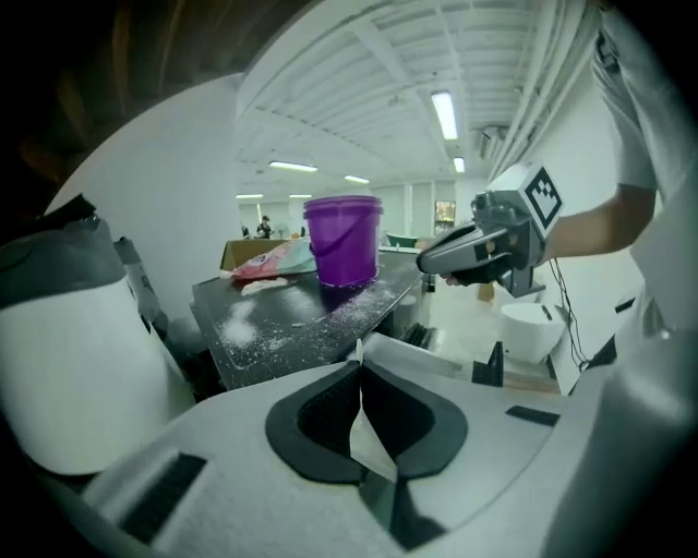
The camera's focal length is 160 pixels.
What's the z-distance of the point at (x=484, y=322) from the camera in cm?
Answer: That's 175.9 cm.
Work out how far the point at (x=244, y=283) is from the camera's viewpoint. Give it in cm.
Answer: Around 36.9 cm.
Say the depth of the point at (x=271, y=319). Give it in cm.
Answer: 21.2 cm or so.
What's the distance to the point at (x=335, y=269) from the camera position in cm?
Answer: About 30.5 cm.
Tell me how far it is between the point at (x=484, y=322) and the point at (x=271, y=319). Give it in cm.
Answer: Close to 240.6 cm.
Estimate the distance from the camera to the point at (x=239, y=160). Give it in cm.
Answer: Somewhere near 273.0 cm.
